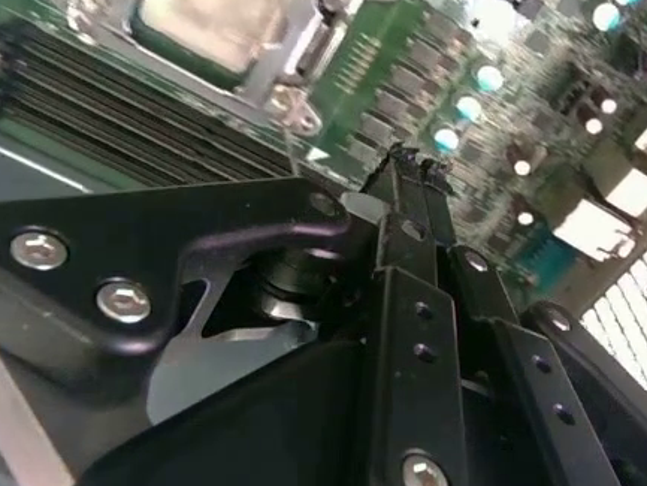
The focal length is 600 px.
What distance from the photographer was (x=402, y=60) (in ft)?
0.66

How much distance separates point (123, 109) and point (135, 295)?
0.539 ft

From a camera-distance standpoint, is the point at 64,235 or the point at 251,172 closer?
the point at 64,235

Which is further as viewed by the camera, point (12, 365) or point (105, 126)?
point (105, 126)

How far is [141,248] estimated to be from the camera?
80 mm

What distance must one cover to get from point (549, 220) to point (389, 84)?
75 mm

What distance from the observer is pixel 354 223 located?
119mm

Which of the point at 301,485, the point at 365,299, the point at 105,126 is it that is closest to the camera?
the point at 301,485

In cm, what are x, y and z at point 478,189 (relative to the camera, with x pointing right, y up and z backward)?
(6.0, 2.1, -22.6)

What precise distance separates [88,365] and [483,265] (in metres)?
0.08

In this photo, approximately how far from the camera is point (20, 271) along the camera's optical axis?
0.224ft

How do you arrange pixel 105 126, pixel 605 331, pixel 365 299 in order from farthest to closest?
1. pixel 105 126
2. pixel 605 331
3. pixel 365 299

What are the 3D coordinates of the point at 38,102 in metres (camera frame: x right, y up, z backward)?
(-0.103, 0.051, -0.219)

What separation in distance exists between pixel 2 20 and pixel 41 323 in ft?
0.60

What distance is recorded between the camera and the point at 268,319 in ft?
0.36

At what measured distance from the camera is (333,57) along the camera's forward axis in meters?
0.20

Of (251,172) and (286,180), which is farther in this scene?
(251,172)

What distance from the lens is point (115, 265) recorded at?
2.97 inches

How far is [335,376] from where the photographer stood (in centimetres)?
8.1

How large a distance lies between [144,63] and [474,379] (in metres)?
0.17

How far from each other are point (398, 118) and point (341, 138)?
0.02 metres

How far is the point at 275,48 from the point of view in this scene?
19.7cm

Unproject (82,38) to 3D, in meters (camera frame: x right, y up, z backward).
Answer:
(-0.082, 0.071, -0.206)
